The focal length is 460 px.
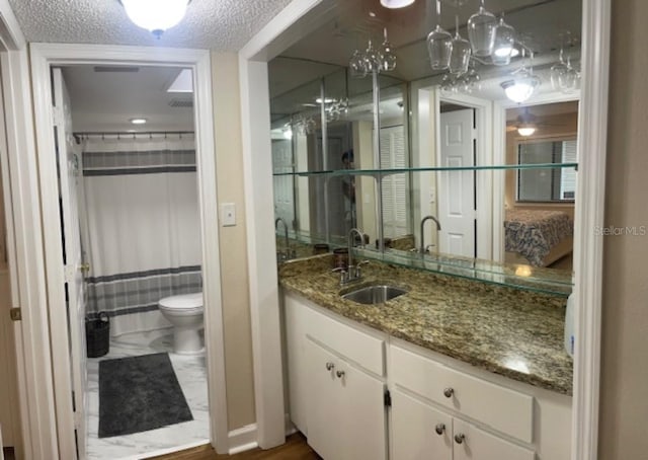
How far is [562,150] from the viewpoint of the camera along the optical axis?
1909mm

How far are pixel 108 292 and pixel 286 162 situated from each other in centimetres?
234

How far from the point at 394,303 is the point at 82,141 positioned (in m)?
3.55

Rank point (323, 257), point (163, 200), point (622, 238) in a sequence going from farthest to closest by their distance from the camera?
point (163, 200)
point (323, 257)
point (622, 238)

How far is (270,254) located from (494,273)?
110 centimetres

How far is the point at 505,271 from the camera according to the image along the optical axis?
2018 mm

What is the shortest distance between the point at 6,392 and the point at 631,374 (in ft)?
8.65

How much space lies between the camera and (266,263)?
2.40 m

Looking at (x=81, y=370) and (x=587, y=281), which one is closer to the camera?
(x=587, y=281)

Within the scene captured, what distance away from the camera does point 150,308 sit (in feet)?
15.0

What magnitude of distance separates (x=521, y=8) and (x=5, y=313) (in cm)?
286

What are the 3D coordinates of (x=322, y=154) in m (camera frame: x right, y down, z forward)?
(-0.01, -0.54, 3.30)

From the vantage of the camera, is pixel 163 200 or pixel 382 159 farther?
pixel 163 200

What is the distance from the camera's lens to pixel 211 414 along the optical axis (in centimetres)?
248

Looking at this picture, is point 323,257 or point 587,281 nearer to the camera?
point 587,281

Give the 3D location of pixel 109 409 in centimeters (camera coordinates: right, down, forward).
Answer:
(-138, 116, 299)

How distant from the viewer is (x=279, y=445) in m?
2.51

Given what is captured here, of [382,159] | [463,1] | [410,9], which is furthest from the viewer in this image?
[382,159]

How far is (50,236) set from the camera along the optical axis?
6.81ft

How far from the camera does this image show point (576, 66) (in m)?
1.99

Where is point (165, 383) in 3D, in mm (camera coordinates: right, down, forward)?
(-1152, 1115, 3371)

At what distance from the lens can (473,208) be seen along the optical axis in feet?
8.13

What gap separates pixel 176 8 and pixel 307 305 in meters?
1.43
